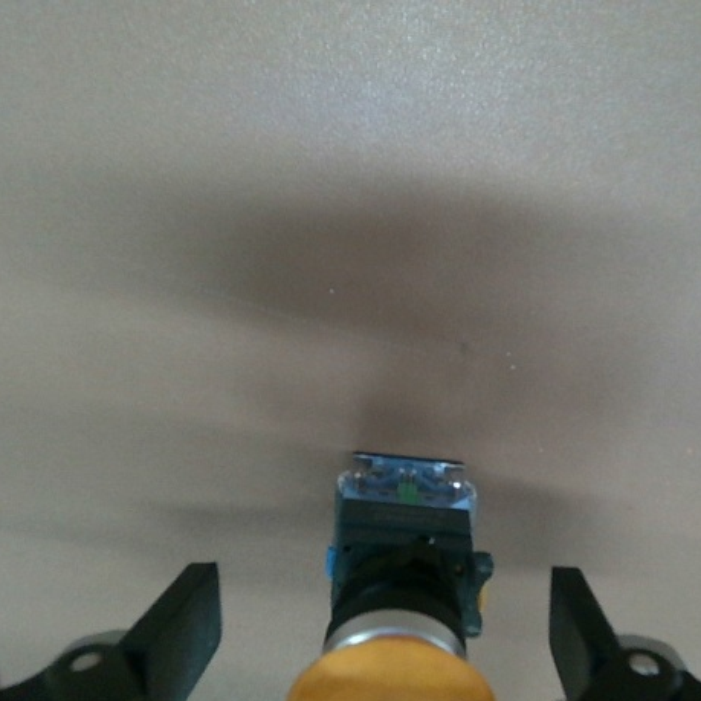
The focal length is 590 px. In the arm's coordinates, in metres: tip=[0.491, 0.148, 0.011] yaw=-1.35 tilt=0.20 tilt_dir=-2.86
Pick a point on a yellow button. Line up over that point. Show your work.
Yellow button: at (390, 695)
Spot straight below the gripper: (392, 552)
Error right in the image ≈ 0.003 m
Error up in the image ≈ 0.027 m (measured parallel to the ground, though from here the point appears below the landing spot)
Image right, in the arm's axes = (cos(yaw), sin(yaw)) = (cos(-1.35), sin(-1.35)) = (0.219, -0.976)
Image up, in the arm's axes = (-sin(yaw), cos(yaw)) = (0.976, 0.219)
Move = error right × image right + error up × image up = 0.003 × (0.219, -0.976) + 0.027 × (0.976, 0.219) = (0.027, 0.003) m
New position = tip + move = (0.491, 0.148) + (0.027, 0.003) = (0.518, 0.151) m
Distance to move = √(0.027² + 0.003²) = 0.027 m
Lined up before the move (within 0.02 m)? 0.027 ≥ 0.02, so no
